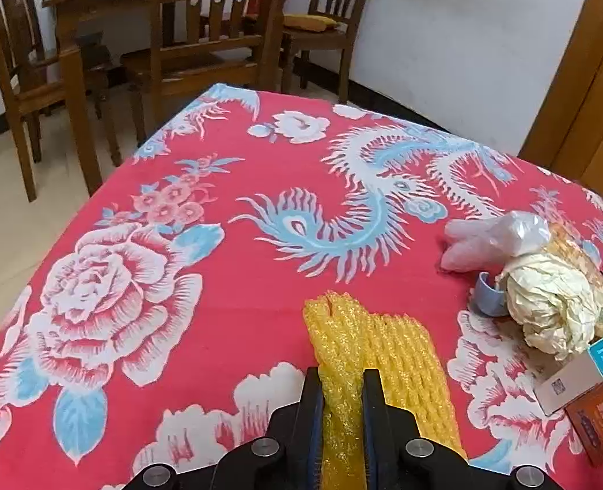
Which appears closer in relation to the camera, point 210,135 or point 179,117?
point 210,135

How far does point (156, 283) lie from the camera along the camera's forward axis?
0.632 ft

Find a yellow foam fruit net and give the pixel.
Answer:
(378, 341)

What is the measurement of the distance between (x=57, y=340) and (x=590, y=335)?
0.955 feet

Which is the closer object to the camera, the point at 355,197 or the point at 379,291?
the point at 379,291

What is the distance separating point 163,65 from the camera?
2.813 feet

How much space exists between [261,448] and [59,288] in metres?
0.183

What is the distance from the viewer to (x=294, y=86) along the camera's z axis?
76.46 inches

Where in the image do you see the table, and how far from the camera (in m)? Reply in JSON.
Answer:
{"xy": [123, 266], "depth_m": 0.199}

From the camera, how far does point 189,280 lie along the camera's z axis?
0.196 metres

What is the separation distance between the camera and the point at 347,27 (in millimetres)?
1488

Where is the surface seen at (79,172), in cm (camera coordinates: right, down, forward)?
(-91.3, -32.0, 123.7)

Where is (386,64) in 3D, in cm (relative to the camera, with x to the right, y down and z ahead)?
(39.2, -90.7, 157.7)

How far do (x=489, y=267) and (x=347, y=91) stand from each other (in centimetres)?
174.2

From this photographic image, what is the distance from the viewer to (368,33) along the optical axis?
1.571 m

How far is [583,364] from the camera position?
4.92 inches

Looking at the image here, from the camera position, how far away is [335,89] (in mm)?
1887

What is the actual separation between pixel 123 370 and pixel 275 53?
129.0 cm

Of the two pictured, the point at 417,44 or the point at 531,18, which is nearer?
the point at 531,18
